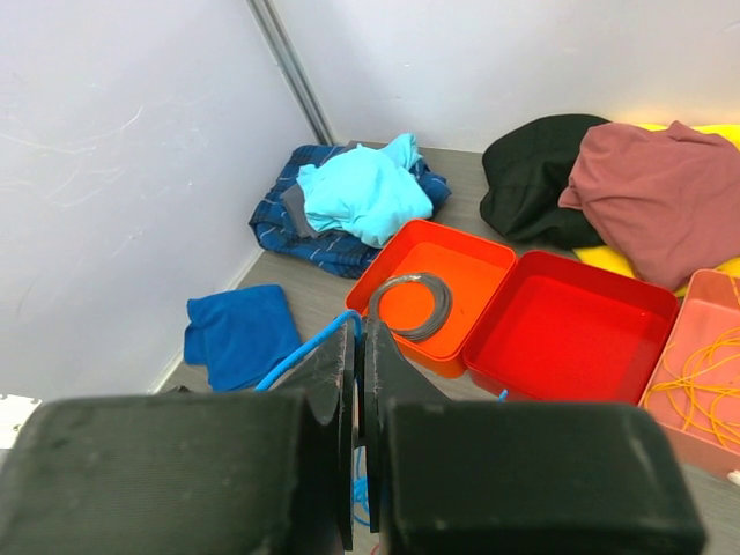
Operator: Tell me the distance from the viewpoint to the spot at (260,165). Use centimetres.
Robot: Roughly 88.1cm
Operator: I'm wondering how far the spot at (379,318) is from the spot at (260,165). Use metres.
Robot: Roughly 0.418m
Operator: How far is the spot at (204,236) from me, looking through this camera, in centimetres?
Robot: Roughly 81.3cm
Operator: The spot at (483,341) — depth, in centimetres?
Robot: Roughly 58.0cm
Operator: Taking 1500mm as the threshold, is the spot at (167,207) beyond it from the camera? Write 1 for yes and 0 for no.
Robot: 0
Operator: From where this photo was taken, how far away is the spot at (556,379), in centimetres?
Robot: Roughly 53.3cm
